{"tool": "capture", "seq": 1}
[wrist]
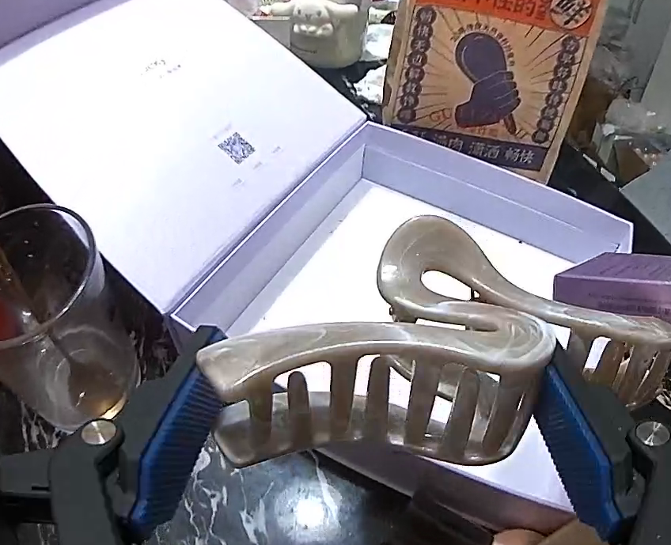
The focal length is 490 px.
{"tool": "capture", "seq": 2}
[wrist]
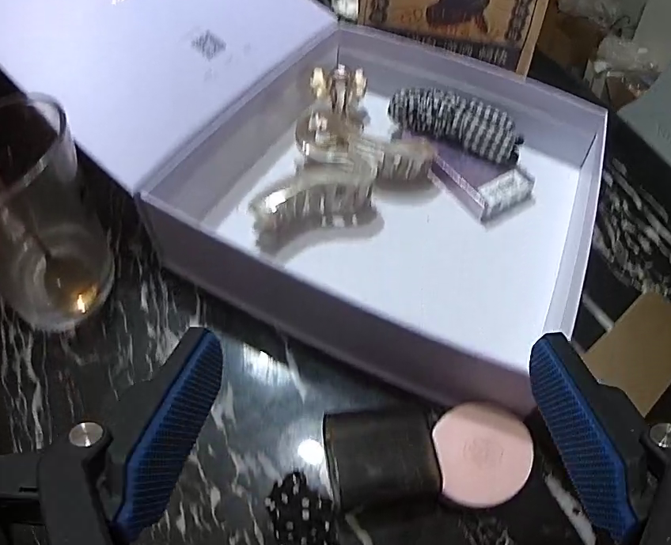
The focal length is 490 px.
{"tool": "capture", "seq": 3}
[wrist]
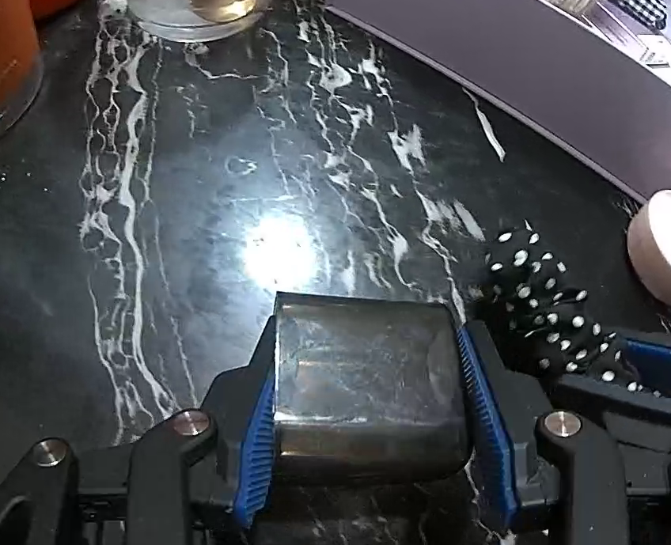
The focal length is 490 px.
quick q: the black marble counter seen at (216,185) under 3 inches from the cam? No.
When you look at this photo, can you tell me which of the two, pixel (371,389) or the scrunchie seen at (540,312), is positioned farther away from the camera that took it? The scrunchie seen at (540,312).
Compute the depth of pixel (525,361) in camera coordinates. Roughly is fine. 5 inches.
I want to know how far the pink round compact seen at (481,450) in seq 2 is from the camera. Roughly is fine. 8 inches.
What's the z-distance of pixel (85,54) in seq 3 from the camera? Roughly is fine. 7 inches.
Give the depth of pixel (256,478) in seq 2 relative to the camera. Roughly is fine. 9 inches.
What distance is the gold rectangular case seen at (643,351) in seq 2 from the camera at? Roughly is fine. 8 inches.
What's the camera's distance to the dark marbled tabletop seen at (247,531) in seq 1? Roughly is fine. 9 inches.
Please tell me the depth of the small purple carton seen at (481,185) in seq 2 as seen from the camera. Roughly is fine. 12 inches.
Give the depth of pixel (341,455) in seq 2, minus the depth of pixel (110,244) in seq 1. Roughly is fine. -2 inches.
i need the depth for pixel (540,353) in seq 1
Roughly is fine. 4 inches.
